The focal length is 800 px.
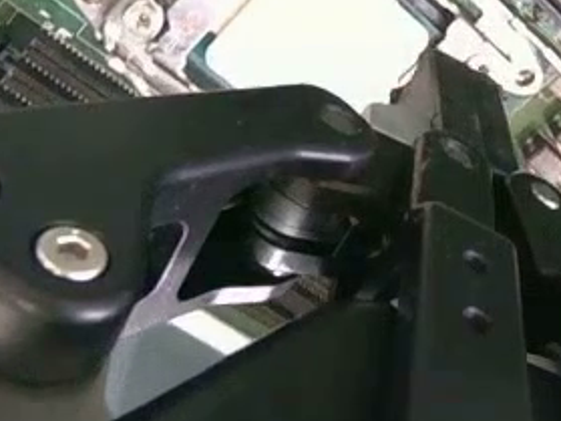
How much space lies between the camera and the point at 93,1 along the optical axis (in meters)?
0.20

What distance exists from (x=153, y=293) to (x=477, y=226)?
0.132ft

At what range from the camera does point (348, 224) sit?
11.4 cm

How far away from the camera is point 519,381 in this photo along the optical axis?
0.249 ft

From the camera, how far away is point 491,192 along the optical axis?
0.12 metres

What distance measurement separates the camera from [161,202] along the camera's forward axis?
0.09 meters

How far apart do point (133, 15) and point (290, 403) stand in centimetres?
13.9

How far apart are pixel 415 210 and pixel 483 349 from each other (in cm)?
2.6

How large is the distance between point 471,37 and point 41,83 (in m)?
0.11

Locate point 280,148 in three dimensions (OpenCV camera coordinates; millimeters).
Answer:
(0, -8, 102)

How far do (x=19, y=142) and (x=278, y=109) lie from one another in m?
0.04

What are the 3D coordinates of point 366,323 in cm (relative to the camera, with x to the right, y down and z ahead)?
(0.9, 1.2, 8.6)

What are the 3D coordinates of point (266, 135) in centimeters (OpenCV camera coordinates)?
(-0.2, -1.0, 10.2)

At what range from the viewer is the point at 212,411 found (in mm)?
71

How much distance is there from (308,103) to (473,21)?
0.10 m

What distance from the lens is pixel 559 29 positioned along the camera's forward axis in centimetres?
19.3

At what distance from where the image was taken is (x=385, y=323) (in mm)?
87

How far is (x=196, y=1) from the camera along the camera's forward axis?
0.621 ft
